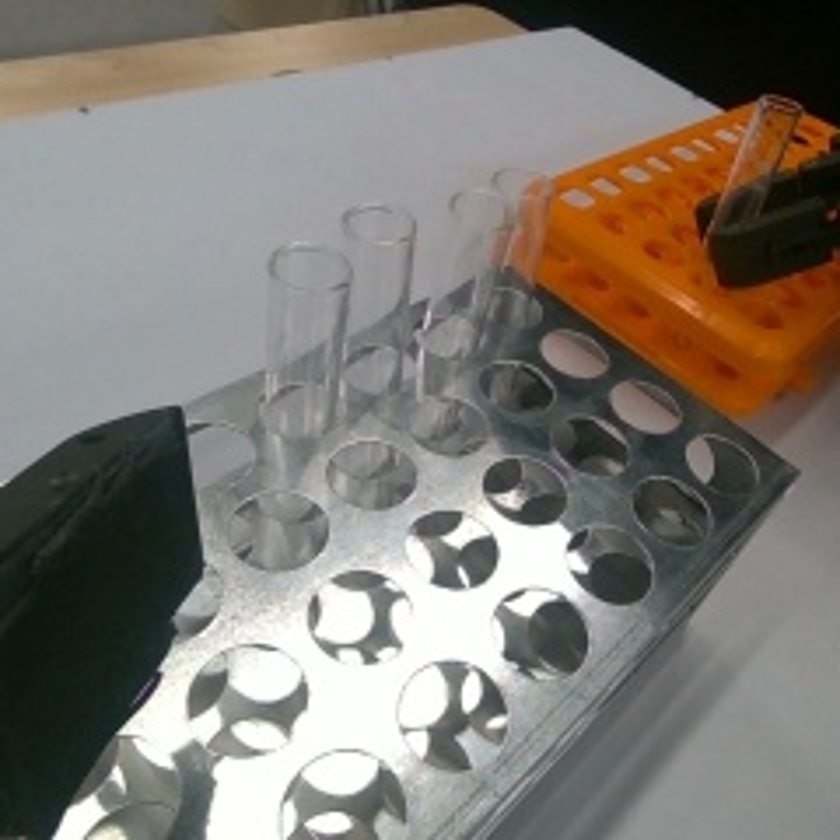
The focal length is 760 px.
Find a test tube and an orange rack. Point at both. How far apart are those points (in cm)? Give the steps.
Test tube: pixel (379, 225), depth ≈ 15.6 cm
Orange rack: pixel (733, 341), depth ≈ 27.1 cm
Gap across the image ≈ 11.1 cm
Depth gap = 27.1 - 15.6 = 11.5 cm
Total distance = √(gap across the image² + depth gap²) = √(11.1² + 11.5²) = 16.0 cm
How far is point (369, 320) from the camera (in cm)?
16.4
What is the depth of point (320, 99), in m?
0.430
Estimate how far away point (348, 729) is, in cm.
12.0
